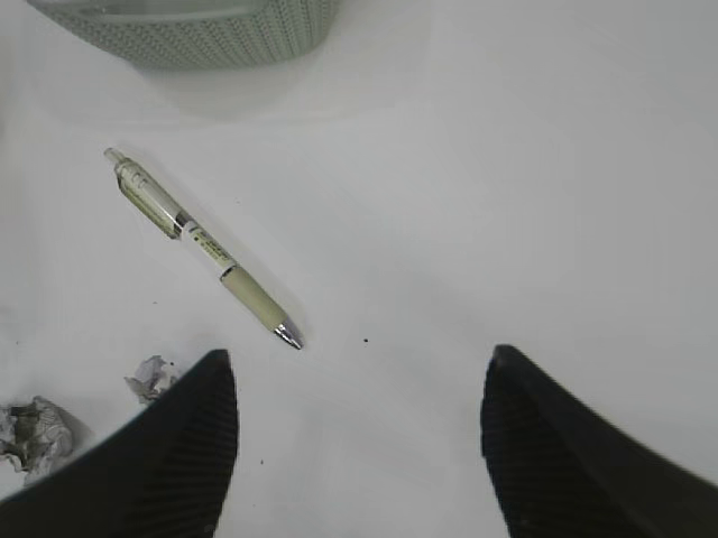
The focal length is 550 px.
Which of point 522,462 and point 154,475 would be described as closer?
point 154,475

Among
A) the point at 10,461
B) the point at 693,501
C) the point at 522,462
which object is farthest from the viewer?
the point at 10,461

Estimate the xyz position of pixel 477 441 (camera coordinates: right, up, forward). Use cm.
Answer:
(5.8, -9.7, 27.7)

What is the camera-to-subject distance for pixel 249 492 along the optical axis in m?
0.278

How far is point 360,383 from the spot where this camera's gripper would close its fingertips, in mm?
168

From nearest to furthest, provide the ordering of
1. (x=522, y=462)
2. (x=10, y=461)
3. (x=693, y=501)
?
(x=693, y=501) → (x=522, y=462) → (x=10, y=461)

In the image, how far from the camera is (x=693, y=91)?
0.294 m

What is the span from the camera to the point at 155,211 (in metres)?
0.288

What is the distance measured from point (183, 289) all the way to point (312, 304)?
6.9 centimetres

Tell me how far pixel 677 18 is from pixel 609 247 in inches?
5.16

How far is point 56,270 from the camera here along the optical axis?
0.967 ft

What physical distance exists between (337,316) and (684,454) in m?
0.185

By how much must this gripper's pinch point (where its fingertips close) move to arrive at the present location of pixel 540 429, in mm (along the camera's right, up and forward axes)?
(30, -4, -33)

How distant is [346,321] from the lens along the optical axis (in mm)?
287

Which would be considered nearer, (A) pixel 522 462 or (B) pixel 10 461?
(A) pixel 522 462

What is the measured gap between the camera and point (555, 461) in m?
0.083

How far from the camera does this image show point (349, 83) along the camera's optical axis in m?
0.303

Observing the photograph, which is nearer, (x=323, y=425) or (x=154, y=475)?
(x=154, y=475)

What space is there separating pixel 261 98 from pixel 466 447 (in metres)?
0.213

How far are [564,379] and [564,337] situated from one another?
0.021m

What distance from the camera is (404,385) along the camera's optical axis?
28.2 centimetres

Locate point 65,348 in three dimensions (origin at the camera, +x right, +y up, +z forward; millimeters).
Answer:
(-154, -52, 290)

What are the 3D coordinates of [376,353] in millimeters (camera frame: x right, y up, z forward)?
(8, -54, 284)

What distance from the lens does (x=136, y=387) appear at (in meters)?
0.257

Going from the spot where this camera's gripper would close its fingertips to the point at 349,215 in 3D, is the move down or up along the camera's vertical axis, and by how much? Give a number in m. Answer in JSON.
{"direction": "up", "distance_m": 0.043}

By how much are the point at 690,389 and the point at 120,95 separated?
336 millimetres

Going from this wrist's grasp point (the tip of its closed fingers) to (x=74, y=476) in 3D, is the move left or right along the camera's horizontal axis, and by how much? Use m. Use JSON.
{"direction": "left", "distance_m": 0.037}
